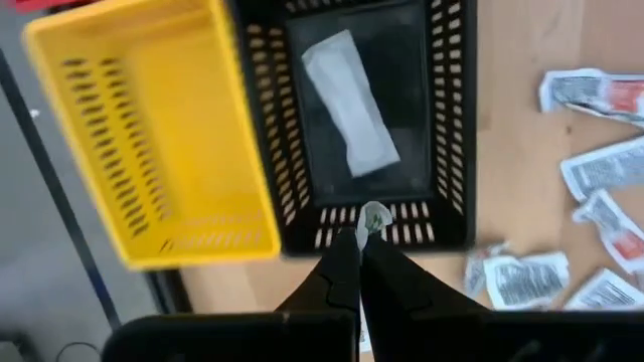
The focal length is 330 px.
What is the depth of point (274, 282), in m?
0.272
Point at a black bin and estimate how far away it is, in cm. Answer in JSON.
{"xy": [415, 34], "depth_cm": 19.0}
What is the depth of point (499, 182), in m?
0.213
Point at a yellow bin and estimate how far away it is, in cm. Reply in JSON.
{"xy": [135, 56], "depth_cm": 21.9}
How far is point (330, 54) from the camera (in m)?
0.197
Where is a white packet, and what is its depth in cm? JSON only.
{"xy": [332, 60], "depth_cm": 19.7}
